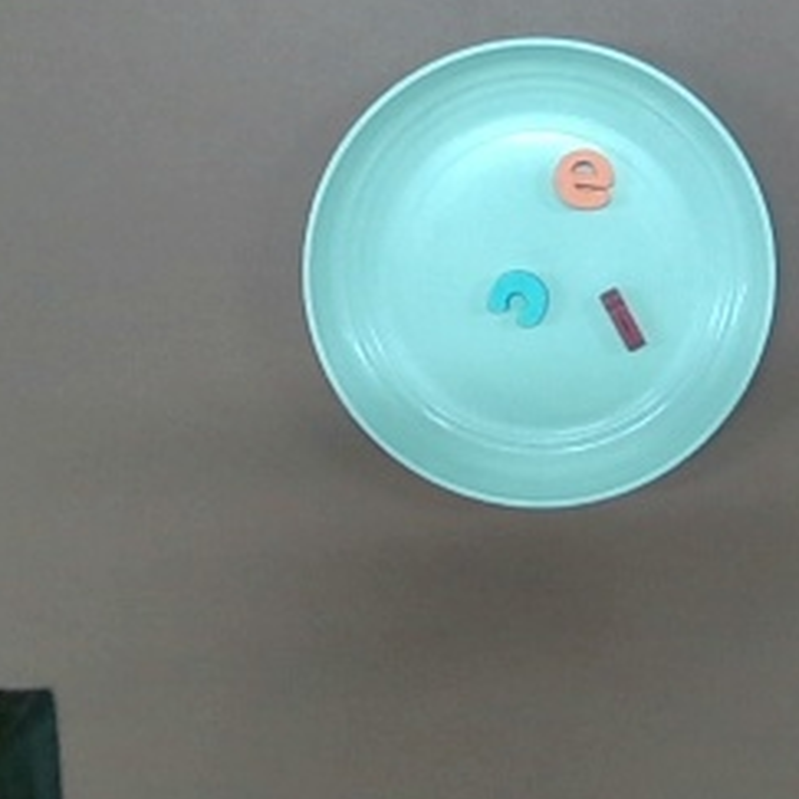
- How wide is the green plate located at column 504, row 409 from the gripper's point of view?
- 19.6 cm.
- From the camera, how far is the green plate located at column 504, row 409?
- 55.6 cm.
